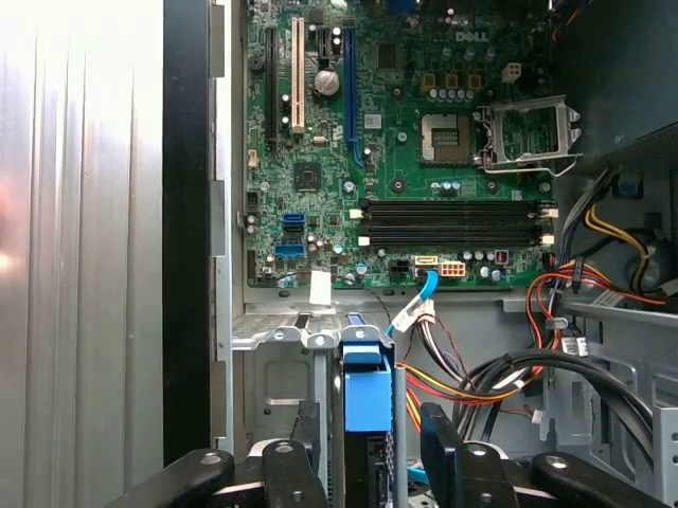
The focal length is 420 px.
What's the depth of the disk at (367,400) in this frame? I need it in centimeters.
Roughly 18.8 centimeters.
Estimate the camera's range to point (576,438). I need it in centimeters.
Point (576,438) sits about 29.0 centimeters away.
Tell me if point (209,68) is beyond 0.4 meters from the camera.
No.
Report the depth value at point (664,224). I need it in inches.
Roughly 13.7 inches from the viewpoint.
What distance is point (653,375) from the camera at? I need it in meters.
0.235 meters from the camera.
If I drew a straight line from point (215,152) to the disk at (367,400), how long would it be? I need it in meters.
Best guess: 0.127 meters.
